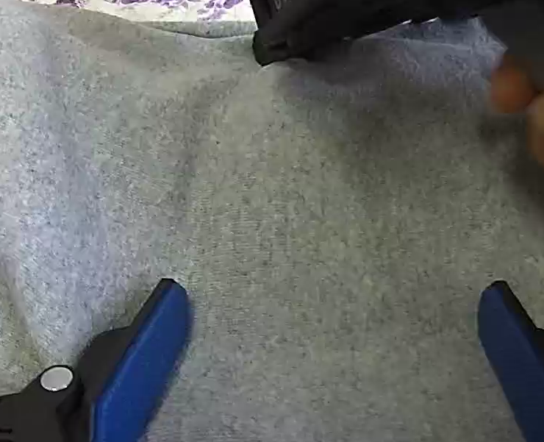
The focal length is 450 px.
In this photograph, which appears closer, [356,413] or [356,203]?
[356,413]

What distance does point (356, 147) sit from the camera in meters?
0.134

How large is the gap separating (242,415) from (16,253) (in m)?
0.065

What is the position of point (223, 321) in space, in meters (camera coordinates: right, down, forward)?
(-0.013, 0.025, 0.113)

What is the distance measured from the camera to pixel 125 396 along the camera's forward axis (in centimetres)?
8.3

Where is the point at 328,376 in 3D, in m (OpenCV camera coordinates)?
(0.013, 0.038, 0.104)

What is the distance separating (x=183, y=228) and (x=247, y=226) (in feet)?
0.059

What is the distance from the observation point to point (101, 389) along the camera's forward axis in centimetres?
7.9

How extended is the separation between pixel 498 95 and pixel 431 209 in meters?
0.038

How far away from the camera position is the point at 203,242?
123 millimetres

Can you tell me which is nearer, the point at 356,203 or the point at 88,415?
the point at 88,415

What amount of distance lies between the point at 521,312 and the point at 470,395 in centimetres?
2.4

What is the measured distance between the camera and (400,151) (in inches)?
5.25

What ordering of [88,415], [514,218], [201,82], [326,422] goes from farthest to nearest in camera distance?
[201,82], [514,218], [326,422], [88,415]

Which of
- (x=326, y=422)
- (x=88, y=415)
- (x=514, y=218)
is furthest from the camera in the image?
(x=514, y=218)

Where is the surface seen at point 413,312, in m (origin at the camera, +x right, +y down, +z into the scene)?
(0.035, 0.024, 0.110)

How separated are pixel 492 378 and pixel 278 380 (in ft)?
0.173

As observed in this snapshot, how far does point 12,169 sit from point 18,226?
0.047 feet

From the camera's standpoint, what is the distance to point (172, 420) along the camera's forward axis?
0.320ft

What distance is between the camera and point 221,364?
0.351 ft

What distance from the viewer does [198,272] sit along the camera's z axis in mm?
119

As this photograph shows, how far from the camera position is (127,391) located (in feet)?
0.275

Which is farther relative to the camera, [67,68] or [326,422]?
[67,68]
